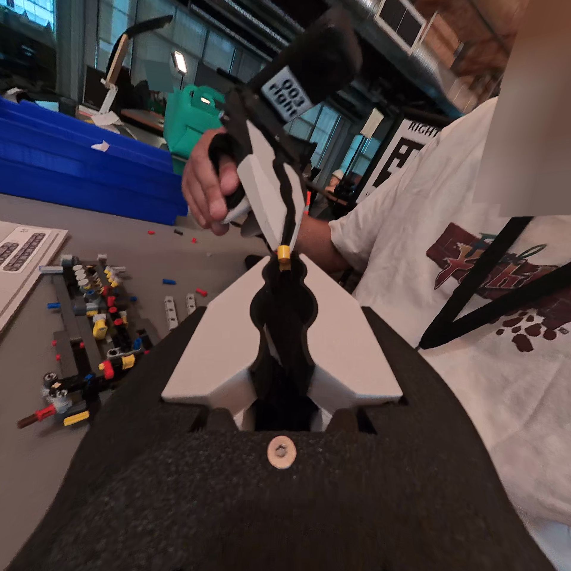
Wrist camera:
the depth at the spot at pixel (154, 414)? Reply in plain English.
From the look of it, the spot at pixel (154, 414) is 2.4 inches from the camera.
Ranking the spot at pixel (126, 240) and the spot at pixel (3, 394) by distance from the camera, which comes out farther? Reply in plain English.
Checking the spot at pixel (126, 240) against the spot at pixel (3, 394), the farther from the camera turns out to be the spot at pixel (126, 240).
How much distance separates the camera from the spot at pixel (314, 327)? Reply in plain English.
Relative to the camera, the spot at pixel (314, 327) sits at a depth of 3.4 inches.
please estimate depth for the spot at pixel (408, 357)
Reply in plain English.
From the viewpoint of this photo, the spot at pixel (408, 357) is 3.0 inches away.
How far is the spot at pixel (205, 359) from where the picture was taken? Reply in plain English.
The camera sees the spot at pixel (205, 359) at a depth of 2.9 inches.
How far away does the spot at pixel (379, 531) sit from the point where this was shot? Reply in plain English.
From the viewpoint of this photo, the spot at pixel (379, 531) is 1.6 inches away.
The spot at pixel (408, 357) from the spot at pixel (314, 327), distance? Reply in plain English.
The spot at pixel (314, 327) lies at a distance from the spot at pixel (408, 357) of about 1.2 inches.
